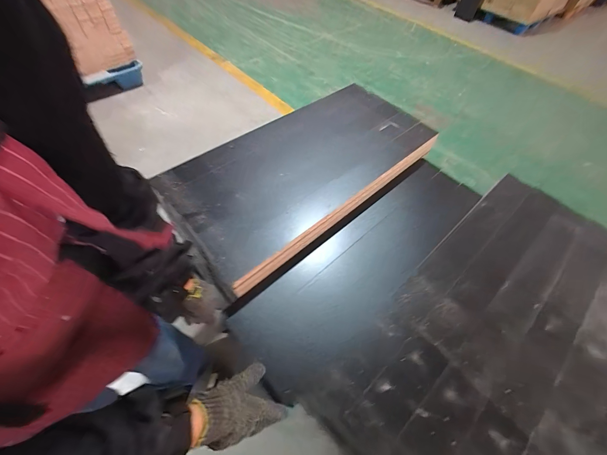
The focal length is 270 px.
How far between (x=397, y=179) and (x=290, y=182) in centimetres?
35.4

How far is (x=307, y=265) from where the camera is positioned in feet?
2.095

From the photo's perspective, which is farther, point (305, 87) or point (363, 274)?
point (305, 87)

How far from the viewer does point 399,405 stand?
0.433 metres

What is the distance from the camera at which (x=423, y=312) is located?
1.700 feet

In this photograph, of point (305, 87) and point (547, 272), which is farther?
point (305, 87)

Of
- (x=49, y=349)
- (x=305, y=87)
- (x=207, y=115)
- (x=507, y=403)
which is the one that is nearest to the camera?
(x=49, y=349)

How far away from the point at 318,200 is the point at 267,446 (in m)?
0.765

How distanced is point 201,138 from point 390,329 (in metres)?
1.748

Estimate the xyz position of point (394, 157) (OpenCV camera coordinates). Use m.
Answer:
(0.265, -0.203, 0.773)

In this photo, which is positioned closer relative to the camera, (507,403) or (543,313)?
(507,403)

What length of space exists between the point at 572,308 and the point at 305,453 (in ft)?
2.574

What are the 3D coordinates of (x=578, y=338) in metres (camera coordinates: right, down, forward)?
(0.516, 0.208, 0.500)

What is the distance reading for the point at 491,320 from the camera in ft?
1.685

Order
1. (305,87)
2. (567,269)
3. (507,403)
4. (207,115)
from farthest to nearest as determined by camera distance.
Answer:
(305,87) → (207,115) → (567,269) → (507,403)

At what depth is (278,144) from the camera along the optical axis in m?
0.774

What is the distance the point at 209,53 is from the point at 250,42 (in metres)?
0.398

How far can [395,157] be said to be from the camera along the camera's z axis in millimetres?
772

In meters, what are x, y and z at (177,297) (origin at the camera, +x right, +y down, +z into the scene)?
(-0.198, 0.111, 0.418)

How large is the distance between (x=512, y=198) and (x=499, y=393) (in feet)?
1.623

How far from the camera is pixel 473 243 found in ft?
1.942

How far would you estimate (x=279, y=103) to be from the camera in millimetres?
1941

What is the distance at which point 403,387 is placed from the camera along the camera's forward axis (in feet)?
1.471
